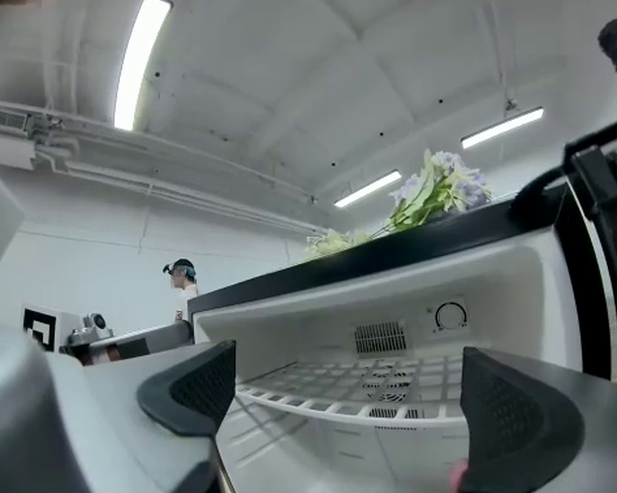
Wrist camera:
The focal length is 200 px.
1. Does the camera see the shelf @ <361, 388> at a greater distance than point <337, 346>? Answer in JSON.
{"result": false}
2. At what distance from the camera does point <475, 301> appear in m? Answer in JSON.
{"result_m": 0.216}
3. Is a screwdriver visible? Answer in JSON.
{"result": false}
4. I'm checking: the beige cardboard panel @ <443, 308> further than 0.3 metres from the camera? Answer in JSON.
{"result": null}
